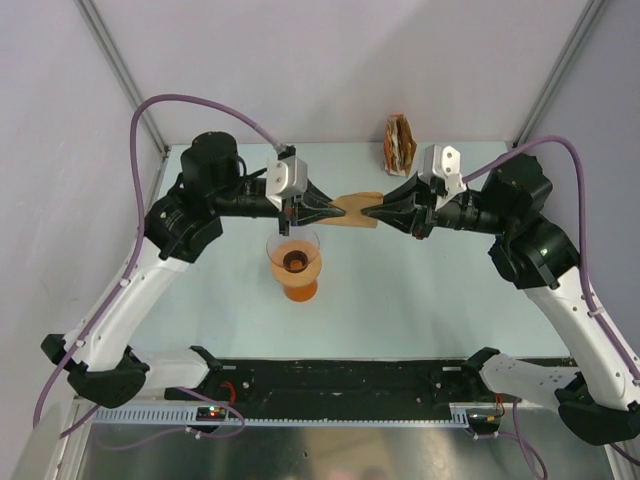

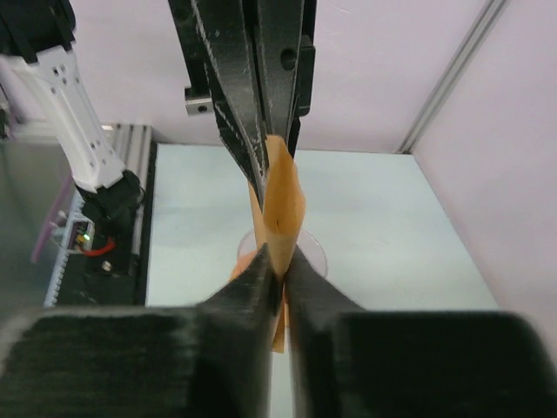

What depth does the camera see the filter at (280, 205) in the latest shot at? 0.108 m
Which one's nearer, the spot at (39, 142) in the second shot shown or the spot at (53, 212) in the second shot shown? the spot at (53, 212) in the second shot shown
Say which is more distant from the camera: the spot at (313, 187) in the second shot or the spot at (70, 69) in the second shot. the spot at (313, 187) in the second shot
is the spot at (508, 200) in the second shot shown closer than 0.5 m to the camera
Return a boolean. false
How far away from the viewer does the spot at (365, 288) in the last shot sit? 0.677 m
